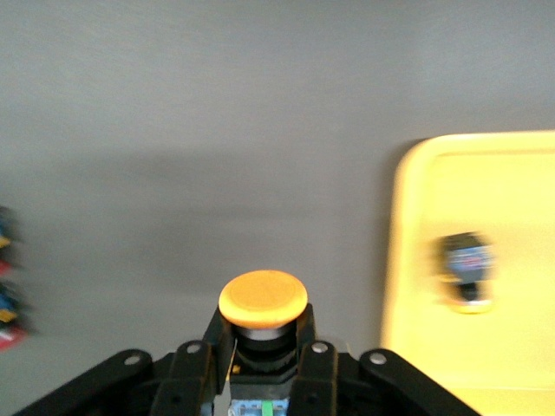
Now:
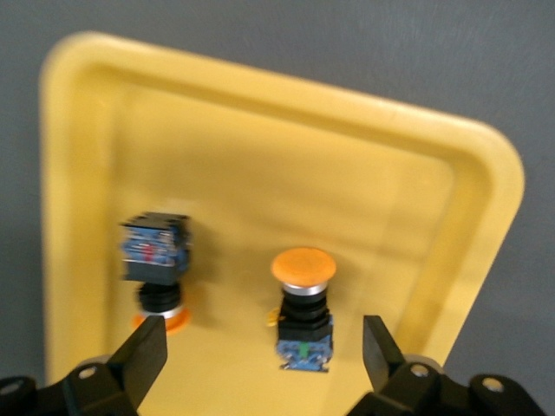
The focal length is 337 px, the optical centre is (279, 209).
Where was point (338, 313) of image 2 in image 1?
out of view
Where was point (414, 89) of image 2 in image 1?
out of view
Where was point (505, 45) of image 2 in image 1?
out of view
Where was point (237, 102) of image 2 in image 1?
[515, 152]
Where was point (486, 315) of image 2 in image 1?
out of view
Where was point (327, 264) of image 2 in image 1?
out of view
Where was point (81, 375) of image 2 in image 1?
on the gripper
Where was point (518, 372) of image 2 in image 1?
out of view
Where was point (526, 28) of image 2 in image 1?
out of view
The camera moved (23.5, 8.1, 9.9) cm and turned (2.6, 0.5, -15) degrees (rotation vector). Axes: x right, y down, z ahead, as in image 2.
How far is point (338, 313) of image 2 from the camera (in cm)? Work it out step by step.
Same point in image 1: out of view, so can't triangulate
Depth by eye ≈ 23.5 cm
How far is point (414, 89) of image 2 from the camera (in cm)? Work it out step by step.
Same point in image 1: out of view, so can't triangulate
Depth by eye ≈ 18.8 cm
